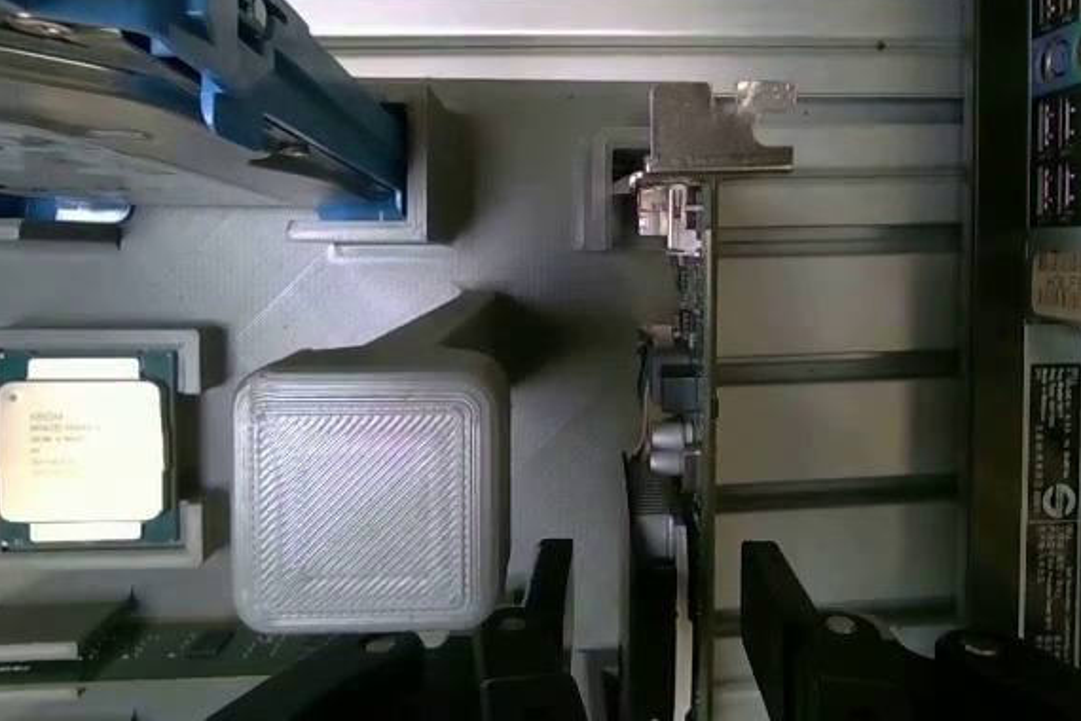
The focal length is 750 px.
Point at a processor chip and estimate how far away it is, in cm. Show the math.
Position in the image: (80, 446)
Edges: (79, 382), (79, 522)
Apparent size = 522 - 382 = 140 px
Actual size ≈ 3.7 cm
Distance from the camera = focal length * actual size / apparent size = 750 * 3.7 / 140 = 19.8 cm
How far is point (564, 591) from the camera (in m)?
0.11
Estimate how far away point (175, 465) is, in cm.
20.1
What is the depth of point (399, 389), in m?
0.08
